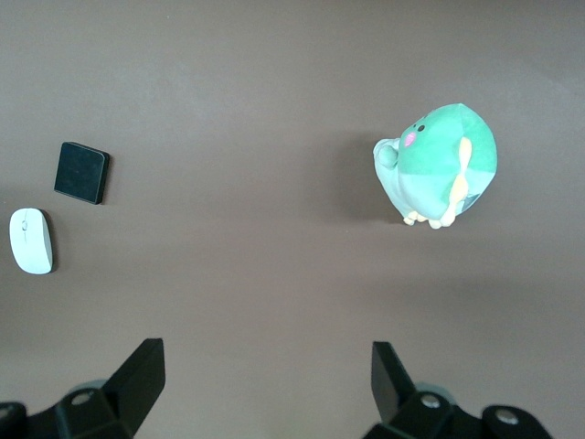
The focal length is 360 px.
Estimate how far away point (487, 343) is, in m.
0.580
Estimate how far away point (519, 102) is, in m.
0.513
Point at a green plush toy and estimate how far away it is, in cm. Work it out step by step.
Pixel: (433, 171)
Edge pixels: (416, 123), (465, 210)
Apparent span = sqrt((465 - 416)^2 + (210 - 123)^2) = 100 px
Physical span: about 10.7 cm
Depth = focal length * physical span / apparent span = 360 * 10.7 / 100 = 38.5 cm
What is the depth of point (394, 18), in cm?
50.3
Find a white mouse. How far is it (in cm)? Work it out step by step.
Pixel: (29, 230)
Edge pixels: (24, 209), (36, 274)
Apparent span = sqrt((36 - 24)^2 + (274 - 209)^2) = 66 px
Physical span: about 11.1 cm
Depth = focal length * physical span / apparent span = 360 * 11.1 / 66 = 60.5 cm
